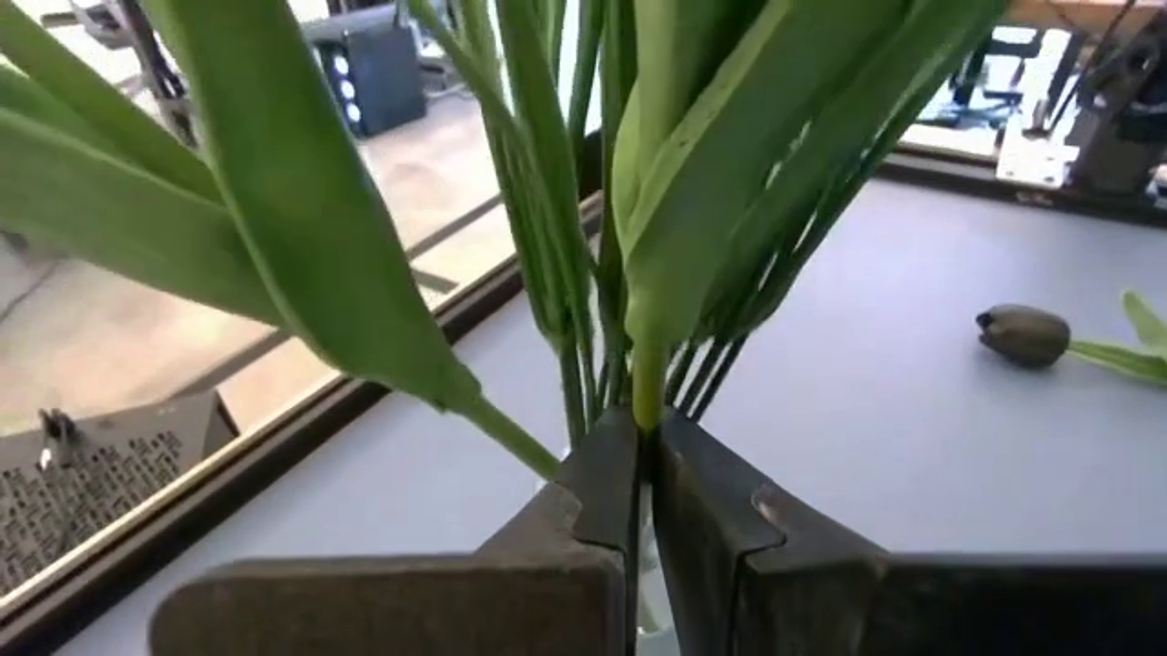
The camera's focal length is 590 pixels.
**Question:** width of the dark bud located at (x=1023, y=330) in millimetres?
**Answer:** 32 mm

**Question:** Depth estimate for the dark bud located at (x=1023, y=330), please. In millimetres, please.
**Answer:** 342 mm

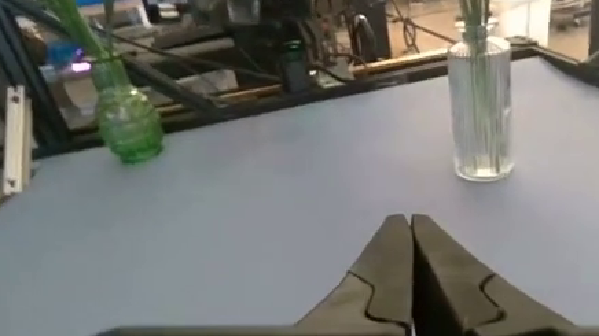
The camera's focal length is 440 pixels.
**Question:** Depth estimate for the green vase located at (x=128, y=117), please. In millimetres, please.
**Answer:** 542 mm

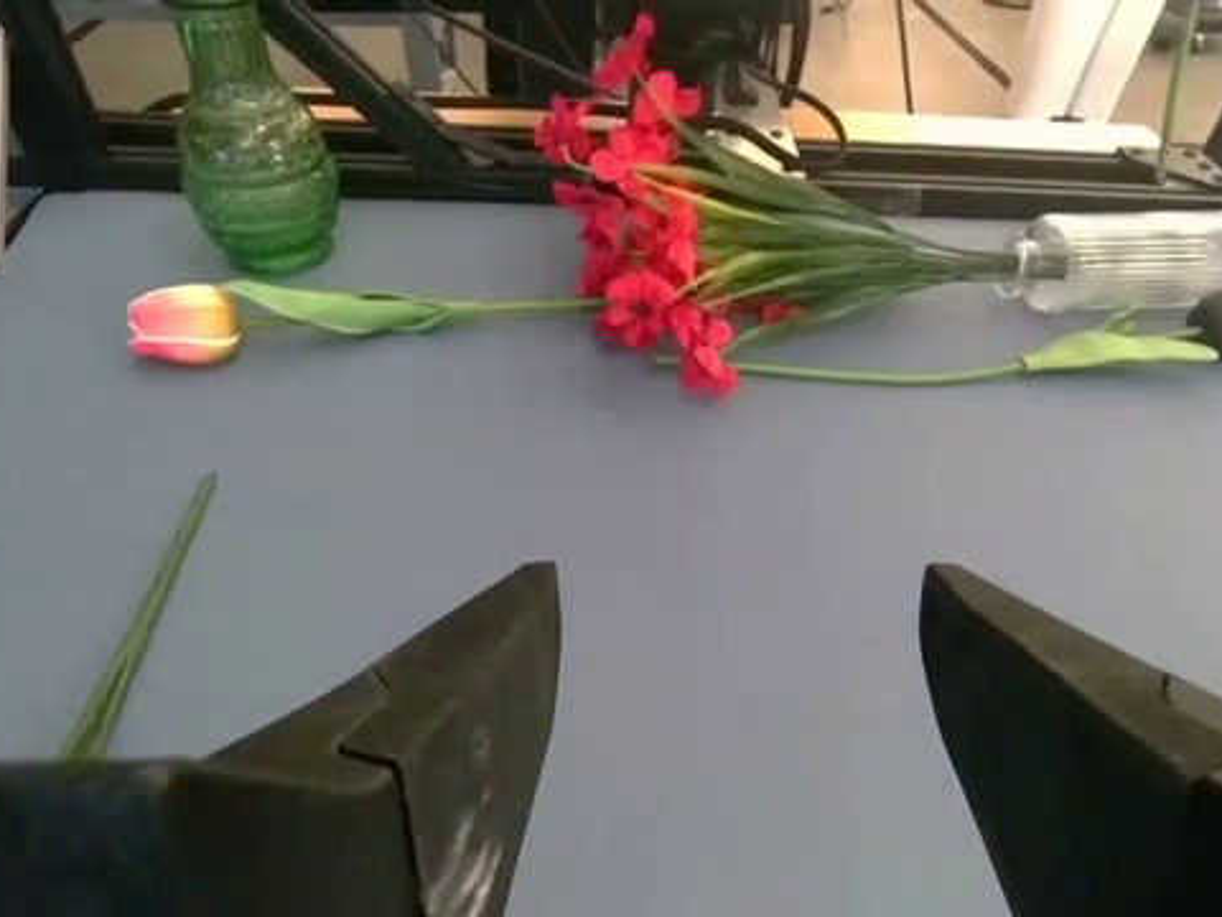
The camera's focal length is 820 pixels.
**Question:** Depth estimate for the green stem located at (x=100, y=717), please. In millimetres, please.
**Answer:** 252 mm

